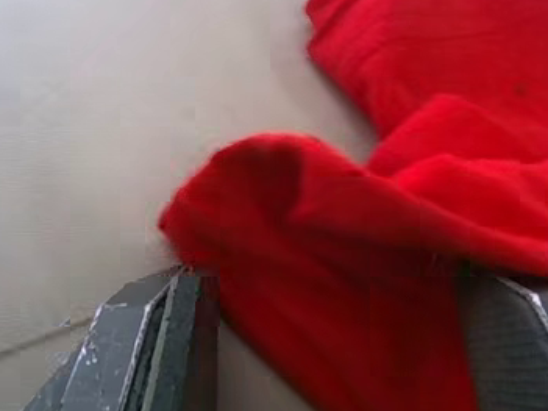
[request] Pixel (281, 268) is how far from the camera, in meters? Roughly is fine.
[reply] Close to 0.10 m.
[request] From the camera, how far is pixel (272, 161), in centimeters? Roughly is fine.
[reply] About 9 cm from the camera.
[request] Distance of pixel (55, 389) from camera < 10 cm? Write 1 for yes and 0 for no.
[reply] 1
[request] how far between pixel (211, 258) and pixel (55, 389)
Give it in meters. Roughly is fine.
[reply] I'd say 0.04 m.
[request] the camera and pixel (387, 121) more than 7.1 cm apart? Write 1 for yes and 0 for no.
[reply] 1
